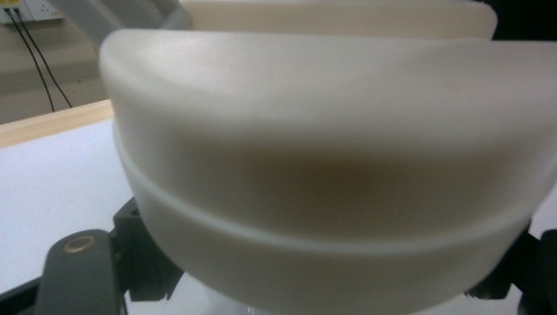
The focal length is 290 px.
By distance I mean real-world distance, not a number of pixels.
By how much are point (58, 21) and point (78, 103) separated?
306 millimetres

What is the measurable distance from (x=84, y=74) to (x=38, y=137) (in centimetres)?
107.3

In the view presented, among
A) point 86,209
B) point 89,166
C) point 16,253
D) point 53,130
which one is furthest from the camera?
point 53,130

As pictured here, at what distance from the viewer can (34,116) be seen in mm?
1078

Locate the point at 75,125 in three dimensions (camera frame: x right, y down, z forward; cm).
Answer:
(-21.0, -3.4, 29.2)

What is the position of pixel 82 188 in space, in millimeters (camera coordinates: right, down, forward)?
(-129, 20, 185)

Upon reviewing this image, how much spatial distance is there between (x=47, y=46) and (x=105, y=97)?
0.268 m

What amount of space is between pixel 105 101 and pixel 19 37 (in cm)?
97.3

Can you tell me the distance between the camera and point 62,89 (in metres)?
1.102

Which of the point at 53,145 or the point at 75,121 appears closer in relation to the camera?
the point at 53,145

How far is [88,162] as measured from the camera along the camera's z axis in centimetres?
20.7

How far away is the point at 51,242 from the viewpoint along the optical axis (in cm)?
15.2

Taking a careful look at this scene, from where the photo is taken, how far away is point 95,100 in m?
1.212

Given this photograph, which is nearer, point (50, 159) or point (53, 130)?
point (50, 159)

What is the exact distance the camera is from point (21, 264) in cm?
14.2

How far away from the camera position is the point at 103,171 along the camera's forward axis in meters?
0.199

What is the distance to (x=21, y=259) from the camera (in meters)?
0.144

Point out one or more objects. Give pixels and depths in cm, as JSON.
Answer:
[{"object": "white worktop", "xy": [46, 190], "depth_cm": 18.3}]
